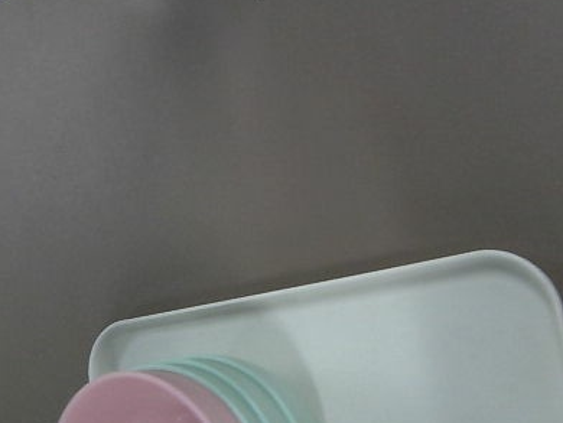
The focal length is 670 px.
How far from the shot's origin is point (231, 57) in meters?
0.429

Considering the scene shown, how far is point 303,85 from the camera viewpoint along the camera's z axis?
40.3 centimetres

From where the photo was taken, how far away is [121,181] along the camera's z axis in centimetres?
47.0

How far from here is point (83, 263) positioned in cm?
48.4

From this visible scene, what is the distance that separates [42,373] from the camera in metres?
0.498

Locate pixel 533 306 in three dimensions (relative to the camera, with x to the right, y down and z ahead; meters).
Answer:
(0.125, 0.047, 0.333)

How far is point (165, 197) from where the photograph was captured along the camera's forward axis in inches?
17.74

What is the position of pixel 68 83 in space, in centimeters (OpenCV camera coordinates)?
(-15.9, -9.6, 49.9)

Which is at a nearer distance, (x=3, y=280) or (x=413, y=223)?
(x=413, y=223)

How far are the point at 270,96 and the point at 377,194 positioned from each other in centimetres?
9.5

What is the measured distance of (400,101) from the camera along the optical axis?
37.3cm

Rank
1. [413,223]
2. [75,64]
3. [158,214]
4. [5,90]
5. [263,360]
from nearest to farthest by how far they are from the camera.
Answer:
[413,223], [263,360], [158,214], [75,64], [5,90]

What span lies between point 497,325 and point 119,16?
33.1 centimetres

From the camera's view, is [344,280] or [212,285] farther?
[212,285]

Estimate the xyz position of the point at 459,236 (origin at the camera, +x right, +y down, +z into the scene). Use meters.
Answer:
(0.095, 0.013, 0.354)

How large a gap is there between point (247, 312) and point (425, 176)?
5.43 inches

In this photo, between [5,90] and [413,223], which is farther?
[5,90]

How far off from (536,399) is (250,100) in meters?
0.236

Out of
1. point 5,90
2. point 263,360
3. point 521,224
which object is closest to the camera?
point 521,224

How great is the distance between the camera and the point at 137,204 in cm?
46.2

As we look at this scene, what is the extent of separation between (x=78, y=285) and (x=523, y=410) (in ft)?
1.015

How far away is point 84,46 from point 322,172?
0.723 feet

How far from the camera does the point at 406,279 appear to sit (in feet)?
1.196
